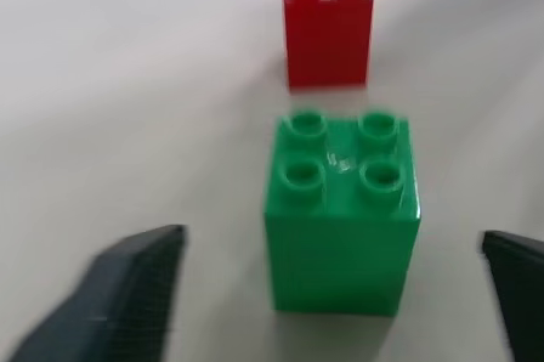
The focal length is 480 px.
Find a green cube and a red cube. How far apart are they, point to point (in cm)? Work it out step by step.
Green cube: at (343, 219), depth ≈ 9.5 cm
Red cube: at (329, 21), depth ≈ 17.0 cm
Gap across the image ≈ 7.0 cm
Depth gap = 17.0 − 9.5 = 7.5 cm
Straight-line distance = √(gap across the image² + depth gap²) = √(7.0² + 7.5²) = 10.3 cm
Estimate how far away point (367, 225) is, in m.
0.095
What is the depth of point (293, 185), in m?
0.094
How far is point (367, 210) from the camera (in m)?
0.095
